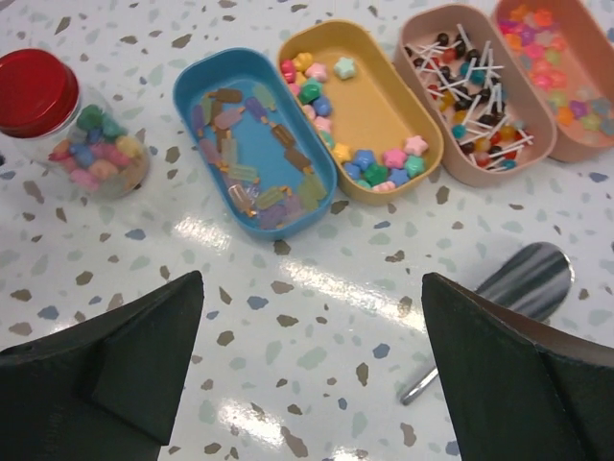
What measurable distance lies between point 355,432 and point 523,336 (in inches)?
11.09

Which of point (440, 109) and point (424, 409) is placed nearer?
point (424, 409)

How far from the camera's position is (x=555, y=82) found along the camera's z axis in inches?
15.98

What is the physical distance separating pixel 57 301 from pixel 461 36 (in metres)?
0.491

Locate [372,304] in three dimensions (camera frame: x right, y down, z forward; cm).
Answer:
(5.4, 6.3, 35.1)

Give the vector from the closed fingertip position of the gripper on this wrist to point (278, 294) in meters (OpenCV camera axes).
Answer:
(-0.032, 0.036, 0.202)

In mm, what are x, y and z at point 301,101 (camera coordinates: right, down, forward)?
(-13, -133, 372)

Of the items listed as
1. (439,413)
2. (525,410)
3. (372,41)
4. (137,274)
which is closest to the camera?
(525,410)

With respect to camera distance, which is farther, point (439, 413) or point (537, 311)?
point (439, 413)

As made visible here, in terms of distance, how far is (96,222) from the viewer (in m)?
0.365

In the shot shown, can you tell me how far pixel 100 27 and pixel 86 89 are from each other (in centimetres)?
20.4

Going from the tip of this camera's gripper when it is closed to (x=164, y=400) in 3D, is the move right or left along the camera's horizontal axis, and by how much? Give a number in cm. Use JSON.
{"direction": "left", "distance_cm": 4.3}

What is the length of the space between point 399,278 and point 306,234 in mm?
98

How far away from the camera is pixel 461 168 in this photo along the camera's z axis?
35.7cm

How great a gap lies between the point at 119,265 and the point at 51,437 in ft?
1.051

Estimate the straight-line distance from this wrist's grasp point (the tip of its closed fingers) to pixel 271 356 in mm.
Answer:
212

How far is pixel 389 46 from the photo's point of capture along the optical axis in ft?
1.388

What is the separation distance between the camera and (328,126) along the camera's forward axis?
15.02 inches

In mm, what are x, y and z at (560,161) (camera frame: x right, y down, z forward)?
(258, -78, 391)

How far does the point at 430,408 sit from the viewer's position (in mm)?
329

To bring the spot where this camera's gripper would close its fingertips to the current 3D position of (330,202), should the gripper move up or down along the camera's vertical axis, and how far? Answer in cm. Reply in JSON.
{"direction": "up", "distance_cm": 4.8}

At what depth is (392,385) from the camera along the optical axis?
0.334m

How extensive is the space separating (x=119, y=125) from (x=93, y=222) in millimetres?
109

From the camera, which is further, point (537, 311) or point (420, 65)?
point (420, 65)

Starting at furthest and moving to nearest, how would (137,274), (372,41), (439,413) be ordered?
(372,41) > (137,274) > (439,413)

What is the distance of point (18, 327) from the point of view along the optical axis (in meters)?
0.338

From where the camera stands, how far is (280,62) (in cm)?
36.8
